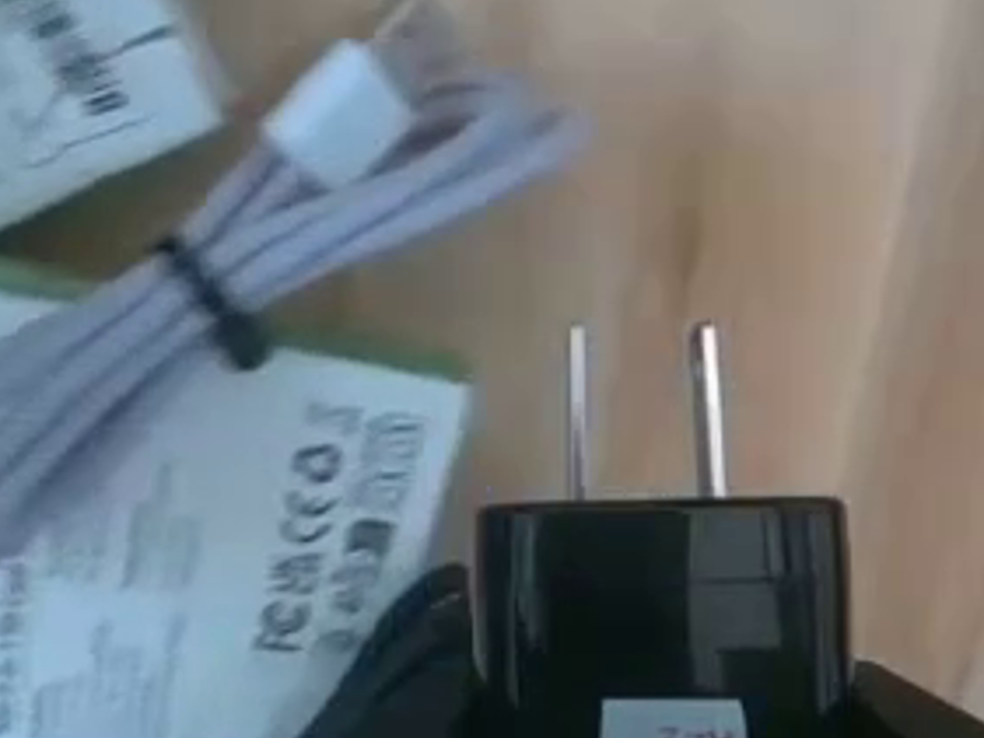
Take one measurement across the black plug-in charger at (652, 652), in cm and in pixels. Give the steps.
Physical size: about 3.0 cm
Edges: (483, 662), (847, 642)
Size in the image = sqrt((847 - 483)^2 + (662 - 642)^2) = 365 px
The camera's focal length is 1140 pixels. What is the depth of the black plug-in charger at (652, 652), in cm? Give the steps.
Distance from the camera = focal length * physical size / size in the image = 1140 * 3.0 / 365 = 9.4 cm
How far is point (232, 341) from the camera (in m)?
0.147
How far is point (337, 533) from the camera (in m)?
0.172
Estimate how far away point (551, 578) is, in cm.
9.4
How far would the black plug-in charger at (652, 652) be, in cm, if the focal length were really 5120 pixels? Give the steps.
Distance from the camera = focal length * physical size / size in the image = 5120 * 3.0 / 365 = 42.1 cm
